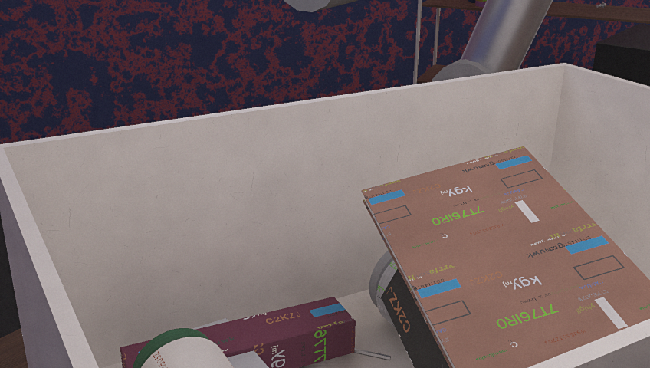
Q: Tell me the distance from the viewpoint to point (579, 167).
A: 80.8 cm
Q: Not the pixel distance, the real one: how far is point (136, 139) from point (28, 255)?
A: 20.5 cm
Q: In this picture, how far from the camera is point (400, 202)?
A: 55.3 cm
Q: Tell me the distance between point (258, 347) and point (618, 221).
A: 41.9 cm
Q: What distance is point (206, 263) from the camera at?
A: 65.6 cm
